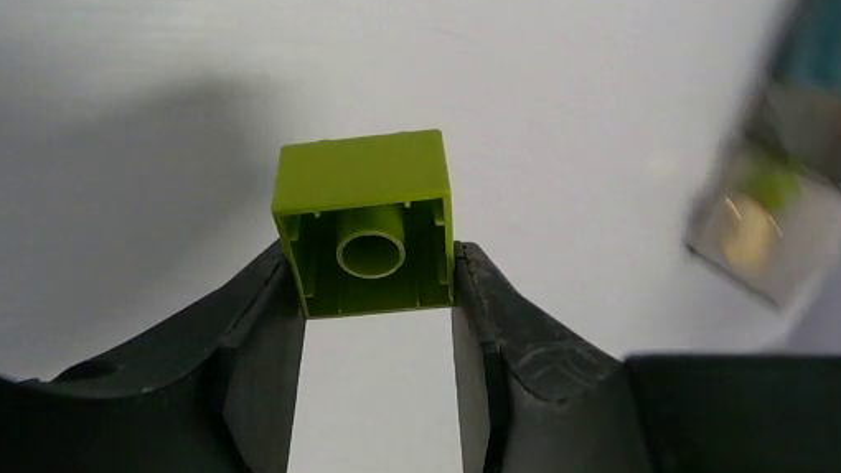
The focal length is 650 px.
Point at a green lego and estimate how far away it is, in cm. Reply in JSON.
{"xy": [361, 206], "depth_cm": 12.8}
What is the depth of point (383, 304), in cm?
14.3
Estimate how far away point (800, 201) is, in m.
0.344
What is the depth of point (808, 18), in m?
0.319
